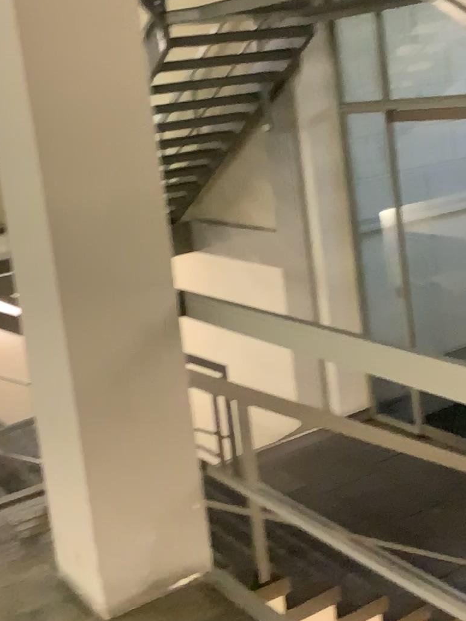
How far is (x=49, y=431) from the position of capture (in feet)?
9.62

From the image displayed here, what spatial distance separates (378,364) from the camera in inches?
83.9

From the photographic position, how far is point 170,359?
9.85 feet

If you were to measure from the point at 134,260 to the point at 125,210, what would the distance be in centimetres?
15

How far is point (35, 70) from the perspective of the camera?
2.61 m

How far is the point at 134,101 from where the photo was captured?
275cm

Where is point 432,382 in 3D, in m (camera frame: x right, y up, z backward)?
(0.39, -0.14, -1.93)

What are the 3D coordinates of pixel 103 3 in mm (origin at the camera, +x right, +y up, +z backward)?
(-370, 871, -2687)

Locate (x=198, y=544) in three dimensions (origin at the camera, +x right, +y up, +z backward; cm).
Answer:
(-11, -73, -315)

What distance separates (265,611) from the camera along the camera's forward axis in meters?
2.87

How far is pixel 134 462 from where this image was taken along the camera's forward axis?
2.96 m

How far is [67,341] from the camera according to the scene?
2.78 m

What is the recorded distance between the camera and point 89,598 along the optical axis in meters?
2.98
